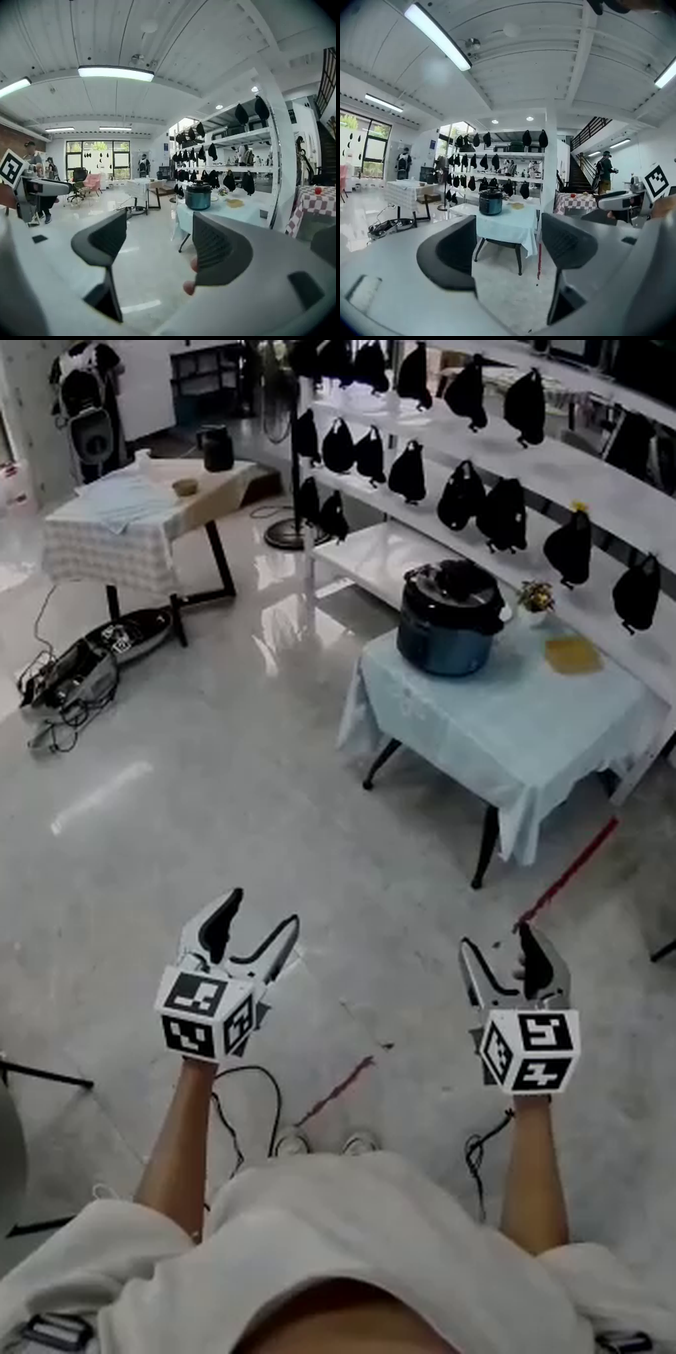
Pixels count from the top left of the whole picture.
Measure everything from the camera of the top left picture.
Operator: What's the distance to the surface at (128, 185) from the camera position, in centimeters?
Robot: 223.9
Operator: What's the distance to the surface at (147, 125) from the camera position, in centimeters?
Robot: 421.2
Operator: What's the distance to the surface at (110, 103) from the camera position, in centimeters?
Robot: 220.8
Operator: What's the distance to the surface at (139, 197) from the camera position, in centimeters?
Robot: 199.4
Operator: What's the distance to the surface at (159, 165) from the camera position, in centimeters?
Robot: 568.8
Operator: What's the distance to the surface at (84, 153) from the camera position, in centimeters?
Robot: 408.7
